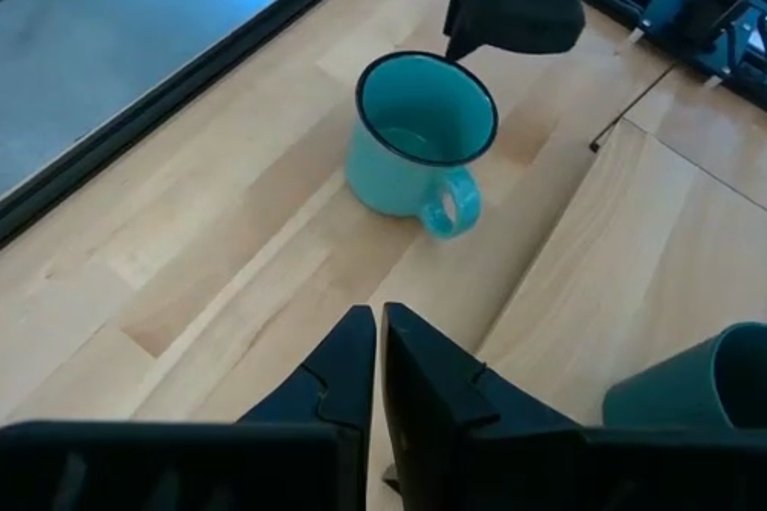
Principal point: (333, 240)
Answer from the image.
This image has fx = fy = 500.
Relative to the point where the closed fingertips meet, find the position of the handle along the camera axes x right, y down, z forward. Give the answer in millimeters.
(84, -62, 269)
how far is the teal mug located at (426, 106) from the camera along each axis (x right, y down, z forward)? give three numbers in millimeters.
(82, -119, 437)
